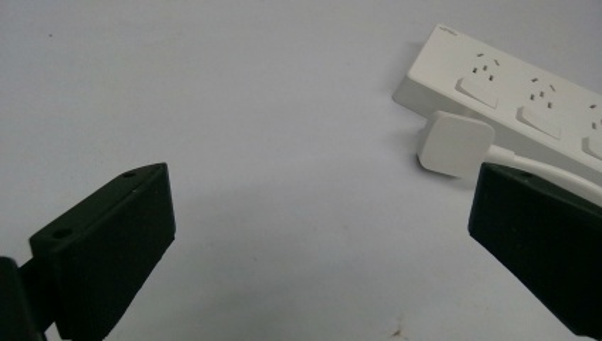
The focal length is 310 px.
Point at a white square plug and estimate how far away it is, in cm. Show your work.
Pixel: (456, 142)
Endpoints: (422, 137), (485, 153)
Apparent size = √((485 - 422)² + (153 - 137)²) = 65 px
True size ≈ 3.8 cm
Distance = focal length × true size / apparent size = 310 × 3.8 / 65 = 18.1 cm
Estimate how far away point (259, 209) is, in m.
0.168
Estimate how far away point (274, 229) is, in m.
0.163
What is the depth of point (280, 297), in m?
0.146
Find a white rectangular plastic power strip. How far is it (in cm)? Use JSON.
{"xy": [513, 93], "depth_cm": 22.0}
